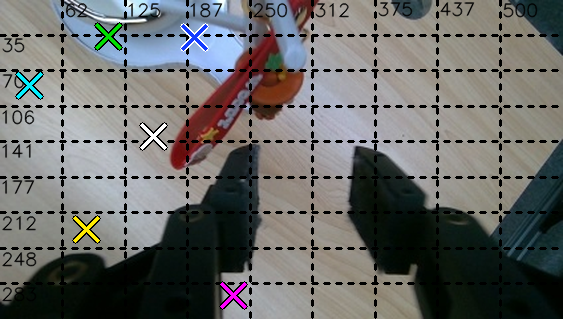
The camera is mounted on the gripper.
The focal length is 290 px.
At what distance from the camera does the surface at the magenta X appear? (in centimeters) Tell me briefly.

Estimated at 29.2 cm.

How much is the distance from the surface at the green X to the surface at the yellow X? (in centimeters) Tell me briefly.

Best guess: 18.6 cm.

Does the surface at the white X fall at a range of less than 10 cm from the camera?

No.

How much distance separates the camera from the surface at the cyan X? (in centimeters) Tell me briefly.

Approximately 27.5 cm.

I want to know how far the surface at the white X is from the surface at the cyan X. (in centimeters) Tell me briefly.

approx 12.4 cm

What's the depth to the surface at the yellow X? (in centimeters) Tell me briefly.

27.7 cm from the camera.

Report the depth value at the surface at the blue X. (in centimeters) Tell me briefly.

28.2 cm from the camera.

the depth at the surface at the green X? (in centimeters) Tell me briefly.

27.2 cm.

